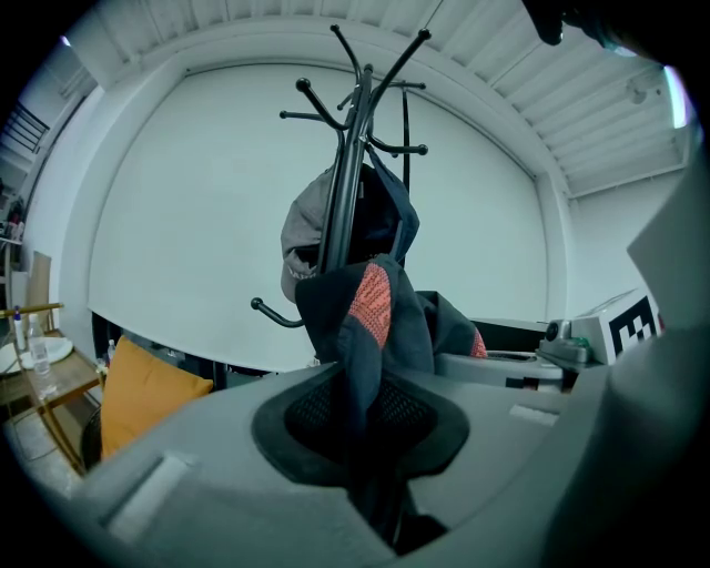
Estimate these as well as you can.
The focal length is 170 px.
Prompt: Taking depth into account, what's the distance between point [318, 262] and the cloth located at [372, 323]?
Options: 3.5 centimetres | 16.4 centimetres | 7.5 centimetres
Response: 16.4 centimetres

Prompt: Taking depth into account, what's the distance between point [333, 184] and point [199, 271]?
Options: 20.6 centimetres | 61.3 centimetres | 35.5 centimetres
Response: 61.3 centimetres

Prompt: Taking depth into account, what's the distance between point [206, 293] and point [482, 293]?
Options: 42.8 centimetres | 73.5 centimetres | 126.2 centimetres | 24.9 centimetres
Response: 126.2 centimetres

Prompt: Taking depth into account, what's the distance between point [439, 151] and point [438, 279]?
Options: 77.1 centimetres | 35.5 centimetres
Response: 77.1 centimetres

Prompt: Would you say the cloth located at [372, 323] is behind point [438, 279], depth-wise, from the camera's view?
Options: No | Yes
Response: No

